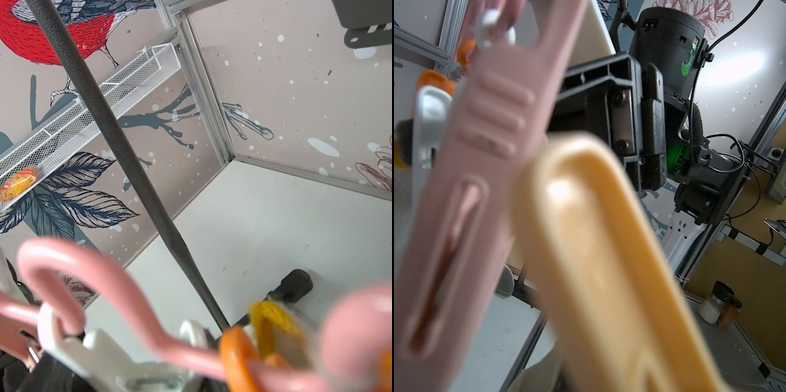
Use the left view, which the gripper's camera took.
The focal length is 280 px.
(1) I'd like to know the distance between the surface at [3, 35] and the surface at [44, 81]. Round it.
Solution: The segment joining the surface at [3, 35] and the surface at [44, 81] has a length of 10 cm.
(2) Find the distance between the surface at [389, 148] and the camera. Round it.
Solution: From where the picture was taken, the surface at [389, 148] is about 59 cm away.
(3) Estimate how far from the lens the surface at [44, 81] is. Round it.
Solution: In camera coordinates, the surface at [44, 81] has a depth of 51 cm.
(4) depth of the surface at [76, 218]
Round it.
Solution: Measured from the camera, the surface at [76, 218] is 64 cm away.
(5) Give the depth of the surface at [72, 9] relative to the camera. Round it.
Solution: The surface at [72, 9] has a depth from the camera of 51 cm.
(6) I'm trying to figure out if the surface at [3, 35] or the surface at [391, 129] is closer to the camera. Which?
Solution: Of the surface at [3, 35] and the surface at [391, 129], the one in front from the camera's view is the surface at [3, 35].
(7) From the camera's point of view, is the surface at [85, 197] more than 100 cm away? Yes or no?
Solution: No
